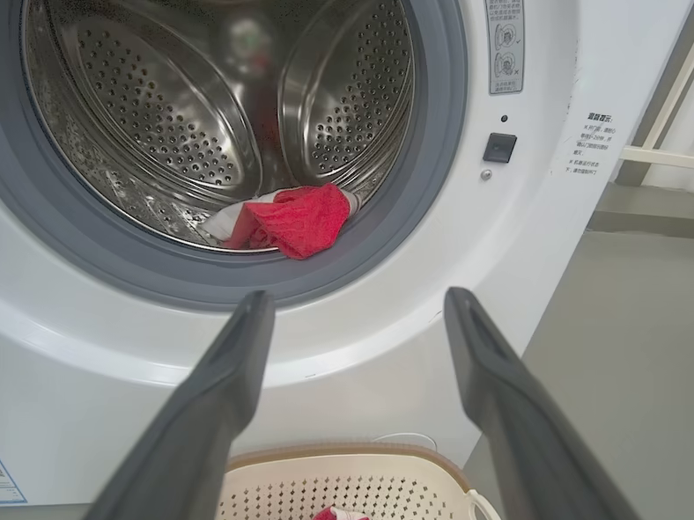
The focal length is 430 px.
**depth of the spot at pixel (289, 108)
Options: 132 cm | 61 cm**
61 cm

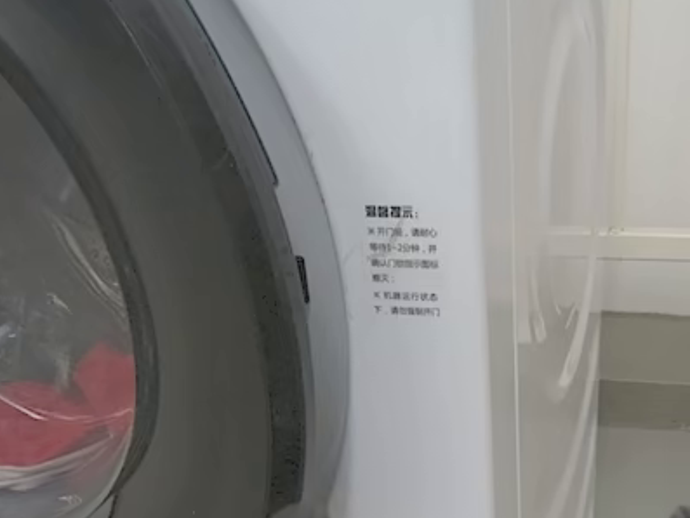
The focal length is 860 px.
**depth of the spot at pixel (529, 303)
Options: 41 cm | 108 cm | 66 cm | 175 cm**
41 cm

